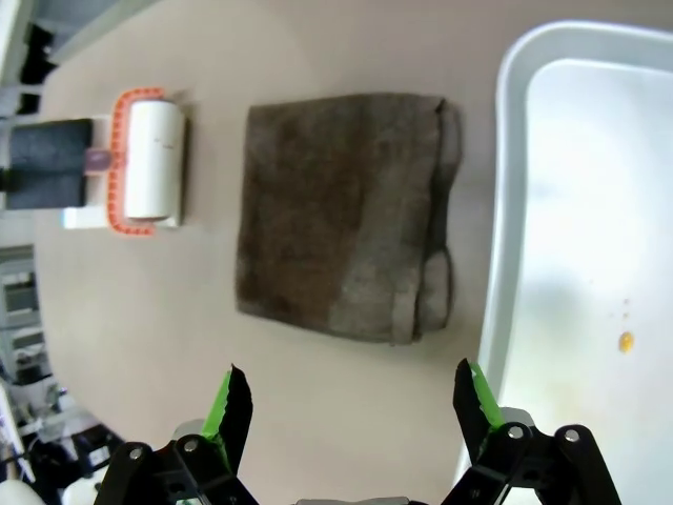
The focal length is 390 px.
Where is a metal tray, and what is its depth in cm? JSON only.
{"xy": [580, 284], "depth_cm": 19.8}
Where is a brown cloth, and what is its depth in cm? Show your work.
Pixel: (349, 176)
Edge pixels: (340, 334), (355, 96)
Size in pixels = √((355 - 340)² + (334 - 96)²) = 238 px
Physical size ≈ 16.3 cm
Depth = focal length · physical size / size in pixels = 390 · 16.3 / 238 = 26.7 cm
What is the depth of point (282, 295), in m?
0.286
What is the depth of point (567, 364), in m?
0.206
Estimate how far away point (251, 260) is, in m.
0.298
